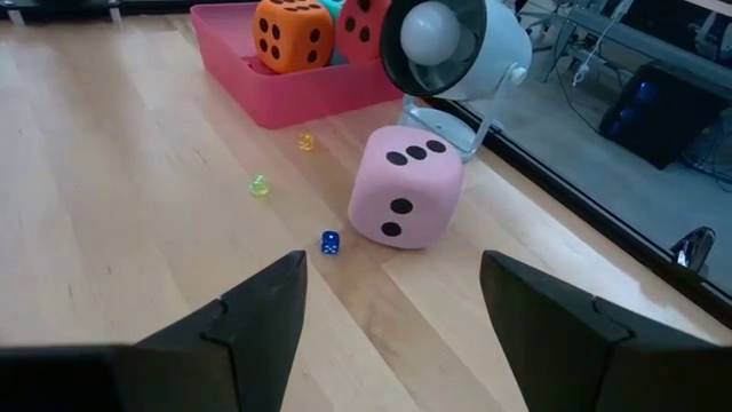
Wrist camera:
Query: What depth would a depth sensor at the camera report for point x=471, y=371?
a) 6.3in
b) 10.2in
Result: b
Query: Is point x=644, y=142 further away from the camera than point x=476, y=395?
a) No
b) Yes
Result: b
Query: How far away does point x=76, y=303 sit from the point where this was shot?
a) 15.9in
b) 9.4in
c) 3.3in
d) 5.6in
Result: b
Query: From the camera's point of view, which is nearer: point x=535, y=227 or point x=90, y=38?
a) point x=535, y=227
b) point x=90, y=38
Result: a
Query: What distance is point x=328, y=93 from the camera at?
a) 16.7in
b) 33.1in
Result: a
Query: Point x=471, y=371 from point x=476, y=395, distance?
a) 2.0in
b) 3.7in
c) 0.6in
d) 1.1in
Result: c
